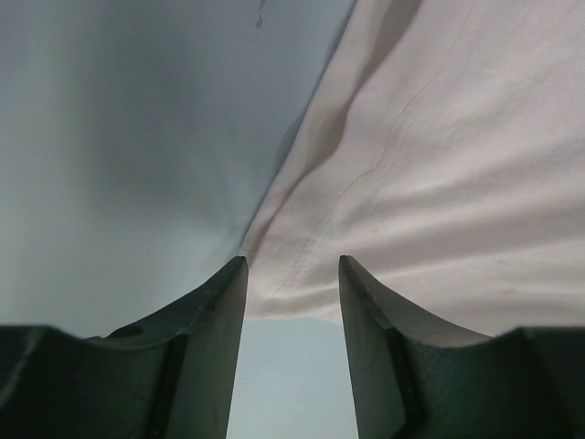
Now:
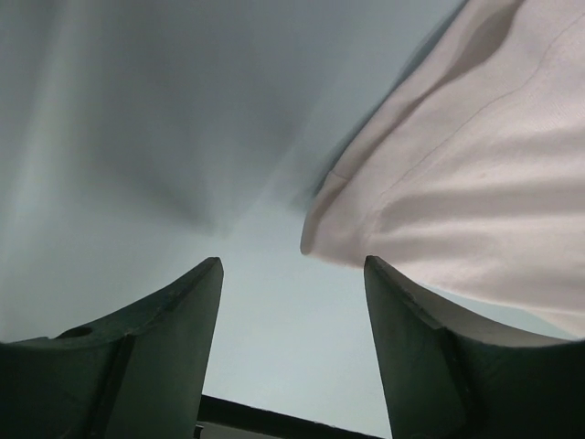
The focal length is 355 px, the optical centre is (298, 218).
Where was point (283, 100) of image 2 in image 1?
[182, 206]
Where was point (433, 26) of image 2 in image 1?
[283, 134]
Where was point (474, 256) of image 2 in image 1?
hidden
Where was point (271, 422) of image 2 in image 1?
out of view
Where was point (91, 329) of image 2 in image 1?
on the gripper
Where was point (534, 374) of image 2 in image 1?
on the gripper
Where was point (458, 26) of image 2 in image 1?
[302, 131]
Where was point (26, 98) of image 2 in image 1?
out of view
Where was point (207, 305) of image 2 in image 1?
on the gripper
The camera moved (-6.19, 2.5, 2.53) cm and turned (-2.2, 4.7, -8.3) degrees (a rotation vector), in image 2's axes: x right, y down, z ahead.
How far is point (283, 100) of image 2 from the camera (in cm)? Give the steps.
Same point in image 1: (182, 206)
Lens distortion: small
Without the rotation = (182, 206) rotated by (2.2, -4.7, 8.3) degrees = (153, 172)
Parallax in x = 153 - 283 = -130 px
Pixels from centre = 153 - 298 = -145 px
Depth = (focal length · move right - pixels from centre · move ahead) / parallax = (355 · (-6.19) - (-145) · 2.53) / (-130) = (-2197.45 - (-366.85)) / (-130) = -1830.6 / (-130) = 14.1 cm
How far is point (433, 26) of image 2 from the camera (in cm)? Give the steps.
Same point in image 1: (283, 134)
Lens distortion: small
Without the rotation = (283, 134) rotated by (2.2, -4.7, 8.3) degrees = (267, 116)
Parallax in x = 267 - 433 = -166 px
Pixels from centre = 267 - 298 = -31 px
Depth = (focal length · move right - pixels from centre · move ahead) / parallax = (355 · (-6.19) - (-31) · 2.53) / (-166) = (-2197.45 - (-78.43)) / (-166) = -2119.02 / (-166) = 12.8 cm
